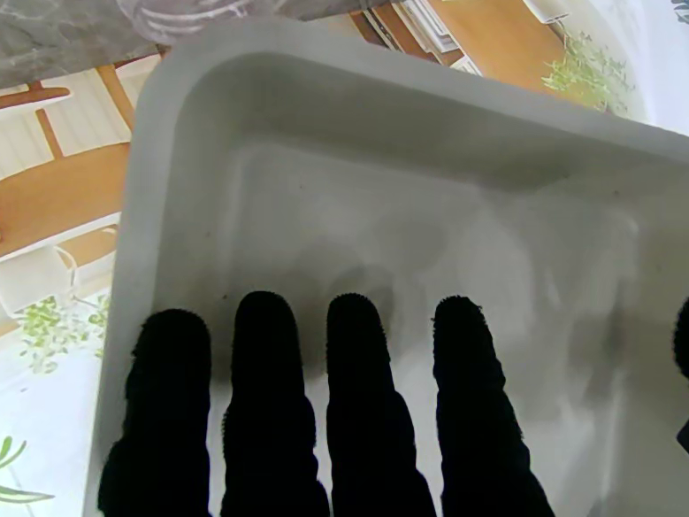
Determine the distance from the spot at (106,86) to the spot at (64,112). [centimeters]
3.9 cm

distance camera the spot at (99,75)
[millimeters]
417 mm

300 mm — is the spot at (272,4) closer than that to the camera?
no

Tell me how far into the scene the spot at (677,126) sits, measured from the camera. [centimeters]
66.4 cm

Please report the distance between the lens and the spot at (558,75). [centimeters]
56.9 cm

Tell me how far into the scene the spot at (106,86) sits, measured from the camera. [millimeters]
415 mm

